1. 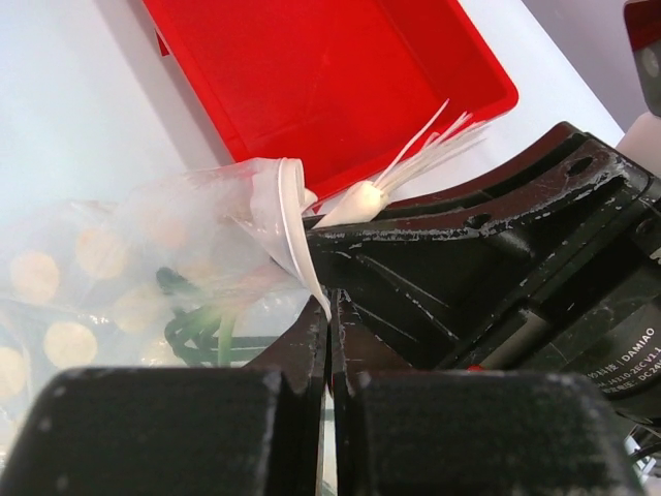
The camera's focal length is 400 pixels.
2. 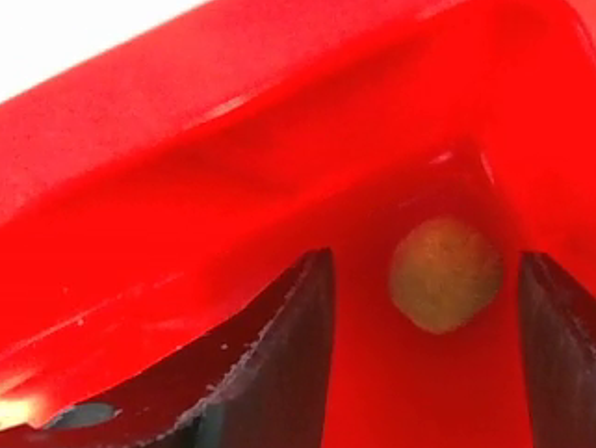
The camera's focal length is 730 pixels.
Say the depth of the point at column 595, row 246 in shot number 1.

Measured from the camera, the point at column 595, row 246 in shot number 1 is 12 centimetres away.

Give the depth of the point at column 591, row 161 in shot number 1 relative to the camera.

The z-distance from the camera to the point at column 591, row 161 in shot number 1 is 12 centimetres.

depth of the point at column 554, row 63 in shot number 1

The range from the camera to the point at column 554, row 63 in shot number 1 is 55 centimetres.

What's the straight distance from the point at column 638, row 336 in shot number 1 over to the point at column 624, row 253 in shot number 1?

The 3D distance between the point at column 638, row 336 in shot number 1 and the point at column 624, row 253 in shot number 1 comes to 4 centimetres.

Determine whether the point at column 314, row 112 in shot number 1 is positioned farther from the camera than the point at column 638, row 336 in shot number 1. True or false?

True

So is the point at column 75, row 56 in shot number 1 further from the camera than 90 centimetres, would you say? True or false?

False

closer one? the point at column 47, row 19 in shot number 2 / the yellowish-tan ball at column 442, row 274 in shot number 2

Measured from the camera, the closer of the point at column 47, row 19 in shot number 2 and the yellowish-tan ball at column 442, row 274 in shot number 2 is the yellowish-tan ball at column 442, row 274 in shot number 2.

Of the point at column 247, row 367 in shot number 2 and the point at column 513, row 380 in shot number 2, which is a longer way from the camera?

Seen from the camera, of the point at column 247, row 367 in shot number 2 and the point at column 513, row 380 in shot number 2 the further one is the point at column 513, row 380 in shot number 2.

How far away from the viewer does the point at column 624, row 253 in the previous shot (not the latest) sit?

The distance from the camera to the point at column 624, row 253 in the previous shot (not the latest) comes out to 12 centimetres.

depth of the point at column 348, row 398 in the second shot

The depth of the point at column 348, row 398 in the second shot is 18 centimetres.

